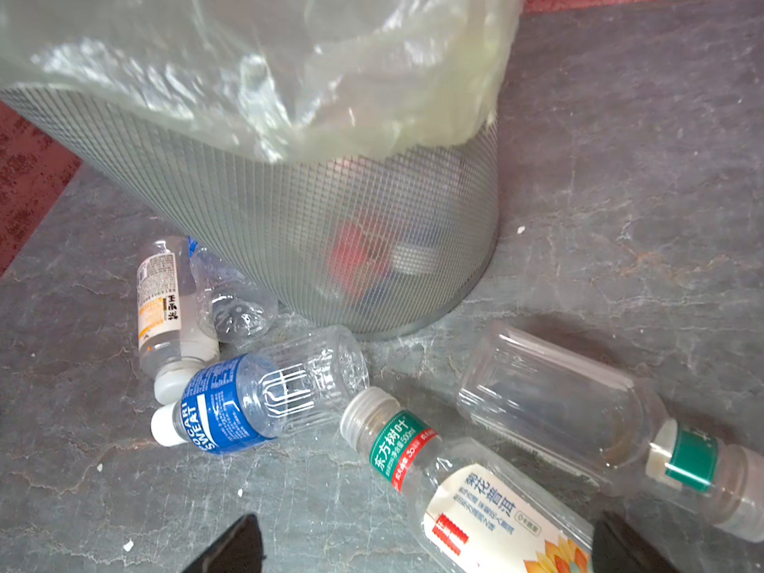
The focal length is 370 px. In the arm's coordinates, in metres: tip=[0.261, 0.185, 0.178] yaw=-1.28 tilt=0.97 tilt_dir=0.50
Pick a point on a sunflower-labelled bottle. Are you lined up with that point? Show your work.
Sunflower-labelled bottle: pixel (503, 536)
Going straight down, the gripper lands at: (479, 530)
Error right in the picture ≈ 0.012 m
Error up in the picture ≈ -0.002 m
Picture right, in the arm's axes = (cos(yaw), sin(yaw)) = (cos(-1.28), sin(-1.28)) = (0.287, -0.958)
Picture up, in the arm's axes = (-sin(yaw), cos(yaw)) = (0.958, 0.287)
Move = error right × picture right + error up × picture up = 0.012 × (0.287, -0.958) + (-0.002) × (0.958, 0.287) = (0.002, -0.012) m
Goal = tip + move = (0.261, 0.185) + (0.002, -0.012) = (0.263, 0.173) m
Length of the move = √(0.002² + (-0.012)²) = 0.012 m
Lined up (within 0.02 m)? 0.012 < 0.02, so yes
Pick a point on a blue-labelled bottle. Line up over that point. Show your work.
Blue-labelled bottle: pixel (286, 389)
Going straight down, the gripper lands at: (479, 530)
Error right in the picture ≈ -0.123 m
Error up in the picture ≈ 0.078 m
Picture right, in the arm's axes = (cos(yaw), sin(yaw)) = (cos(-1.28), sin(-1.28)) = (0.287, -0.958)
Picture up, in the arm's axes = (-sin(yaw), cos(yaw)) = (0.958, 0.287)
Move = error right × picture right + error up × picture up = -0.123 × (0.287, -0.958) + 0.078 × (0.958, 0.287) = (0.039, 0.140) m
Goal = tip + move = (0.261, 0.185) + (0.039, 0.140) = (0.300, 0.325) m
Length of the move = √(0.039² + 0.140²) = 0.145 m
Already lined up (within 0.02 m)? 0.145 ≥ 0.02, so no
